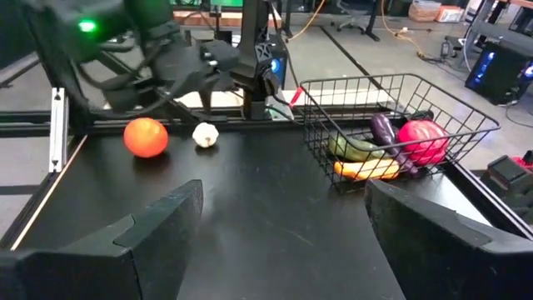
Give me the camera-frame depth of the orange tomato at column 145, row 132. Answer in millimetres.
475 mm

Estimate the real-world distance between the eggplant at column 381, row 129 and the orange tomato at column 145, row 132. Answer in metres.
0.460 m

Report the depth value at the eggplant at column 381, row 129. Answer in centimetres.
56.3 cm

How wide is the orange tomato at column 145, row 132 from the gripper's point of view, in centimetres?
7.2 cm

